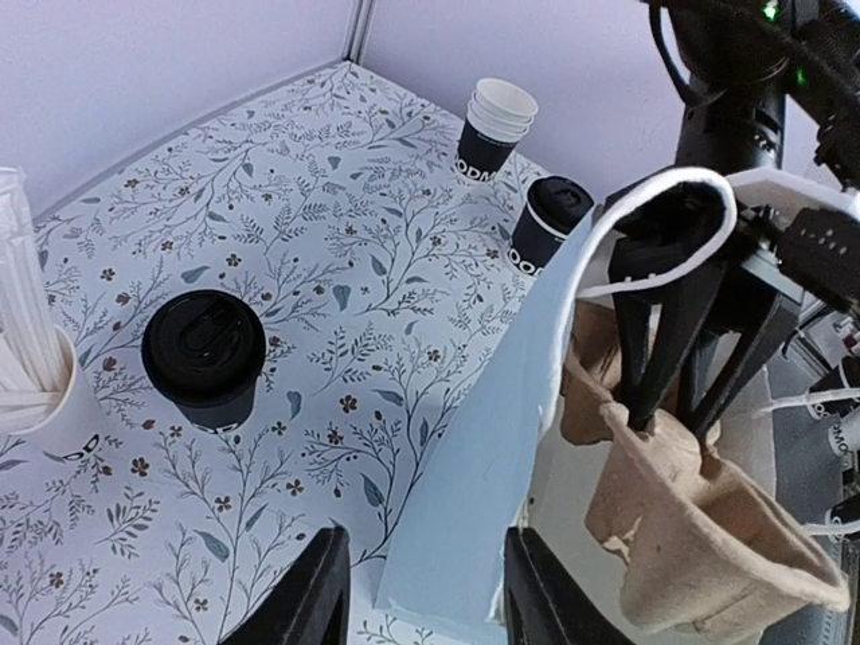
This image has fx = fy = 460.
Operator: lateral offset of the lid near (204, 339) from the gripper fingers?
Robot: 147 millimeters to the left
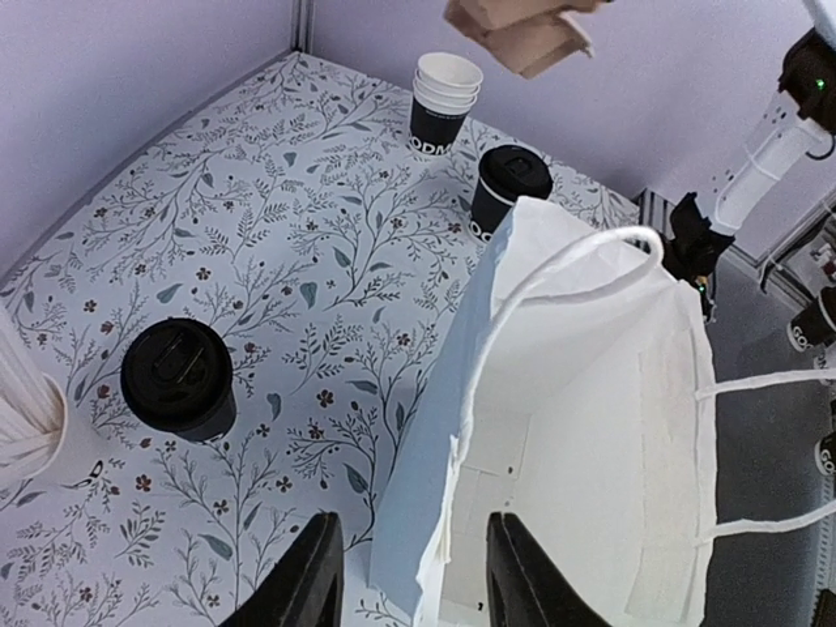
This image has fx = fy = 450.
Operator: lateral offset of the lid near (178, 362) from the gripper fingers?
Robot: 171 millimeters to the left
